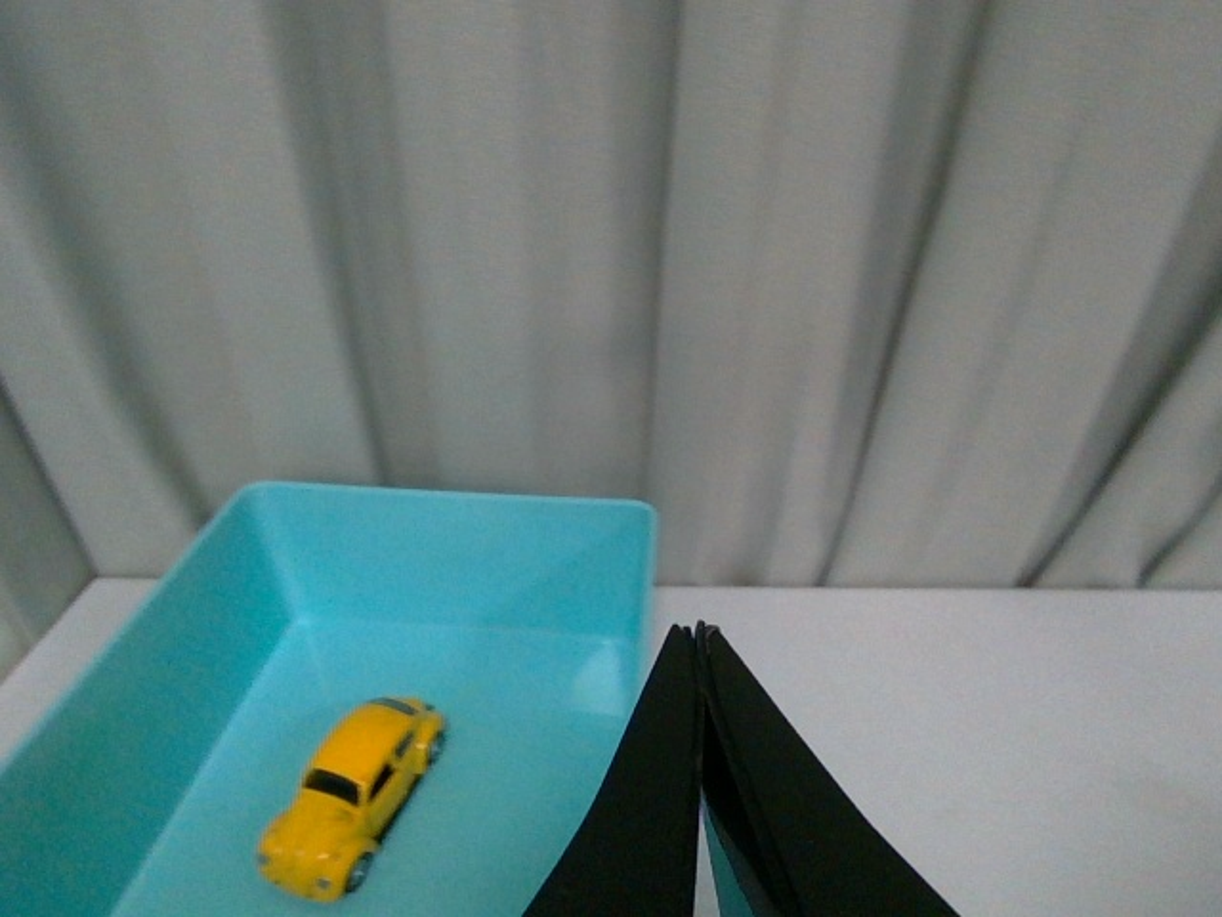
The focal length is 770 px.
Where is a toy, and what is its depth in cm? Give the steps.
Position in the image: (319, 845)
Edge pixels: (308, 767), (393, 819)
Size in the image = √((393 − 308)² + (819 − 767)²) = 100 px
Physical size ≈ 4.7 cm
Distance from the camera = focal length × physical size ÷ size in the image = 770 × 4.7 ÷ 100 = 36.2 cm
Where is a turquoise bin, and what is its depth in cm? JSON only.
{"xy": [319, 600], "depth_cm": 48.0}
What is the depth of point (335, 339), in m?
0.404
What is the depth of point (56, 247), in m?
0.383
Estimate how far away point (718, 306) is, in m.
0.396
